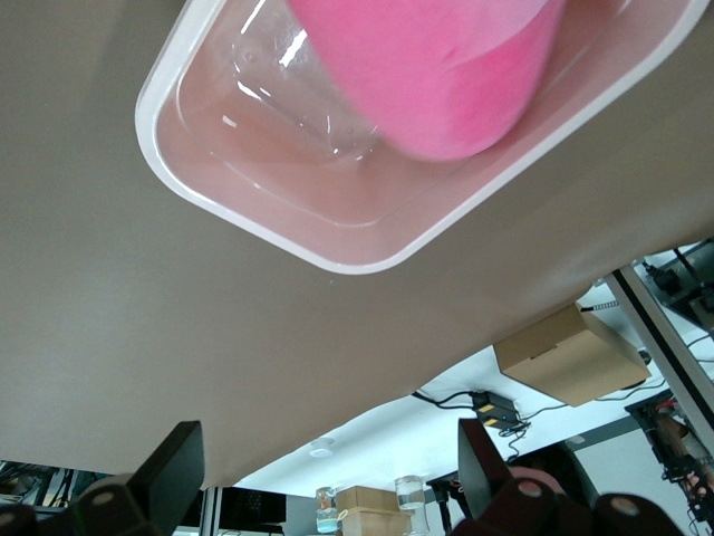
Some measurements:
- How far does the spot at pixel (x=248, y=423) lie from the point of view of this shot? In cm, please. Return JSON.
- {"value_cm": 94.0}
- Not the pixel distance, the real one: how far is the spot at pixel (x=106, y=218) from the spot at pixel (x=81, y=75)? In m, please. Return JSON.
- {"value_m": 0.168}
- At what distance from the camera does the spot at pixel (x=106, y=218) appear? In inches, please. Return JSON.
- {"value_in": 19.4}
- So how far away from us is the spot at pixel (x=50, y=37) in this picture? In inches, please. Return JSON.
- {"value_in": 13.8}
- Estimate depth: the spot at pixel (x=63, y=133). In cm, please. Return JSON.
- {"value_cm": 41.2}
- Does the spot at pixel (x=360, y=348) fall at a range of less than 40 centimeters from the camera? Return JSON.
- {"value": false}
